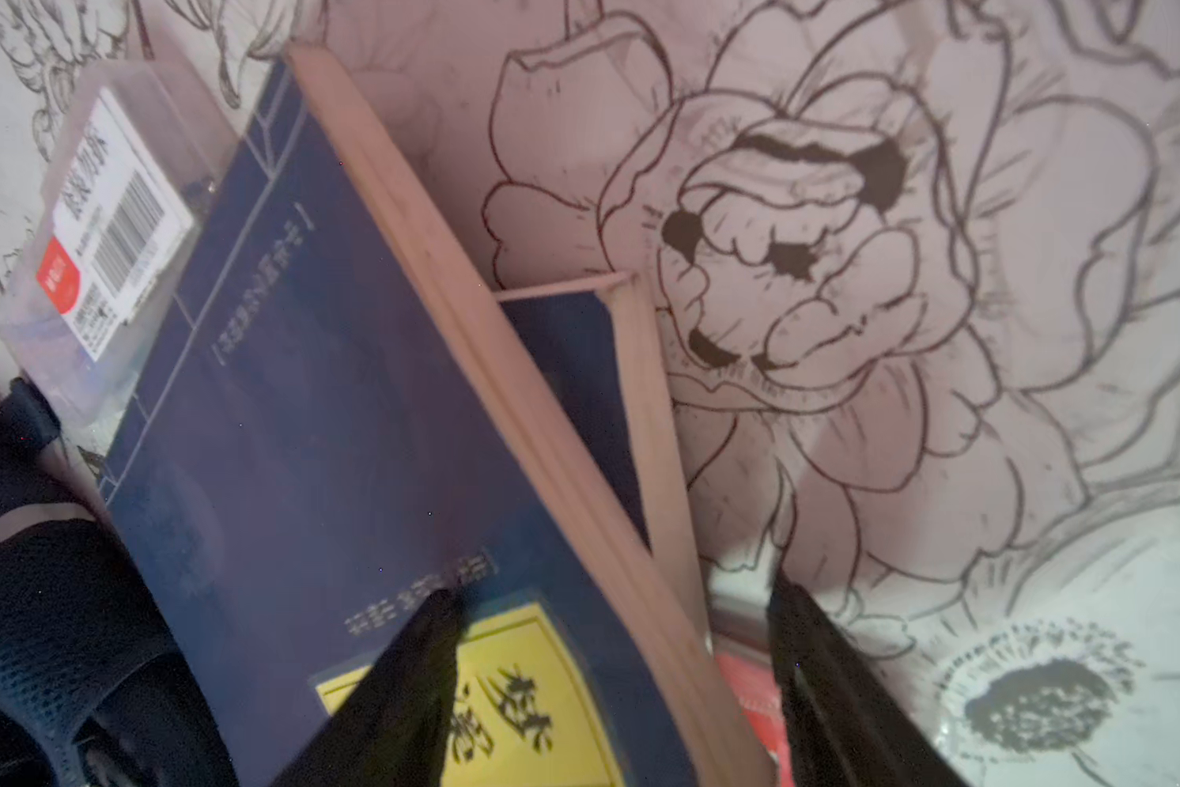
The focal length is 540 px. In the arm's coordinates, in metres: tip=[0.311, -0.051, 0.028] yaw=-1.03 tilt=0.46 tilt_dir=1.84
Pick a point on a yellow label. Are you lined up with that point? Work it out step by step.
Yellow label: at (527, 744)
Going straight down, the gripper lands at: (609, 620)
Gap right in the image ≈ -0.009 m
Gap up in the image ≈ -0.015 m
Image right, in the arm's axes = (cos(yaw), sin(yaw)) = (cos(-1.03), sin(-1.03)) = (0.515, -0.857)
Image up, in the arm's axes = (-sin(yaw), cos(yaw)) = (0.857, 0.515)
Move = gap right · image right + gap up · image up = -0.009 · (0.515, -0.857) + (-0.015) · (0.857, 0.515) = (-0.017, 0.000) m
Target = tip + move = (0.311, -0.051) + (-0.017, 0.000) = (0.294, -0.051) m
Length of the move = √((-0.017)² + 0.000²) = 0.017 m
Lined up (within 0.02 m)? 0.017 < 0.02, so yes
